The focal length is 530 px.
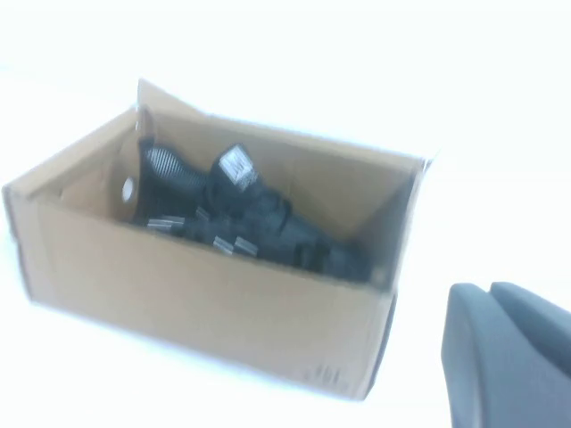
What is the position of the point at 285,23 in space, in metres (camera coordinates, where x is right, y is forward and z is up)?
(0.011, 0.745, 0.272)

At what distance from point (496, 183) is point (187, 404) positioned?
53.5 cm

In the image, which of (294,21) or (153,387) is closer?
(153,387)

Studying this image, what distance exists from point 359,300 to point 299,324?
5.9cm

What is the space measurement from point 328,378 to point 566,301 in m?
0.29

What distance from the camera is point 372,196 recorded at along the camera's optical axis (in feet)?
1.88

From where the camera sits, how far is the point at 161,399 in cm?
41.0

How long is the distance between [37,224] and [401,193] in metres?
0.34

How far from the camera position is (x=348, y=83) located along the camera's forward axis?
0.76 metres

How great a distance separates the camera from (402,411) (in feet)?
1.39

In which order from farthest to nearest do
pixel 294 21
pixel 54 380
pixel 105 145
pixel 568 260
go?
pixel 294 21
pixel 568 260
pixel 105 145
pixel 54 380

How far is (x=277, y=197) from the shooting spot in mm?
534

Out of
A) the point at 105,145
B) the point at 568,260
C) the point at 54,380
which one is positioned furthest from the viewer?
the point at 568,260

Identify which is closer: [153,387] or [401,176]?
[153,387]

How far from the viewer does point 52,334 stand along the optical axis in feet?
1.48

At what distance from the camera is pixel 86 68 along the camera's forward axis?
895 millimetres

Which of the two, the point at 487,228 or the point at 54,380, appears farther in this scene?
the point at 487,228

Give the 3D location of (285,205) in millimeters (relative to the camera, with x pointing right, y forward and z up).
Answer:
(8, 533, 14)

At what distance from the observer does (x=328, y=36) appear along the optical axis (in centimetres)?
73.1

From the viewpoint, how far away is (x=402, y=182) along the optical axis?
0.55m

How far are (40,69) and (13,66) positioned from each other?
0.179 feet

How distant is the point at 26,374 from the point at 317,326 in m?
0.23

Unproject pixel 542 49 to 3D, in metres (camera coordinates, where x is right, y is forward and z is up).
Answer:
(0.314, 0.642, 0.203)
